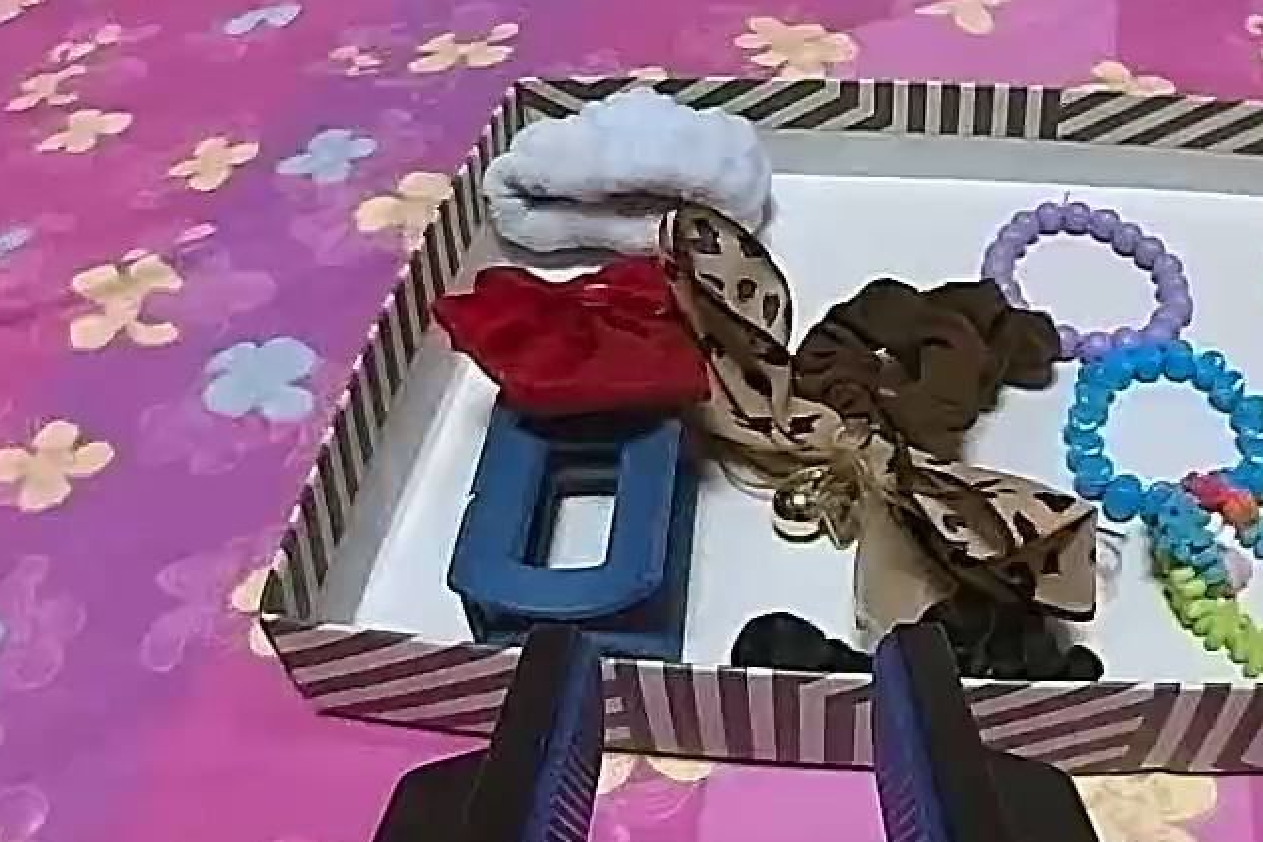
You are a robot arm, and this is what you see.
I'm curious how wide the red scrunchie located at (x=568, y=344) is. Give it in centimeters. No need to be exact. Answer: About 6 centimeters across.
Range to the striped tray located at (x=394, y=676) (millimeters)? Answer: I'd say 241 millimeters.
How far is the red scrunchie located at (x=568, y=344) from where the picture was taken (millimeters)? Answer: Around 284 millimeters.
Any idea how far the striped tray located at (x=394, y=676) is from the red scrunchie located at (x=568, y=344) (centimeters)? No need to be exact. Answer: About 9 centimeters apart.
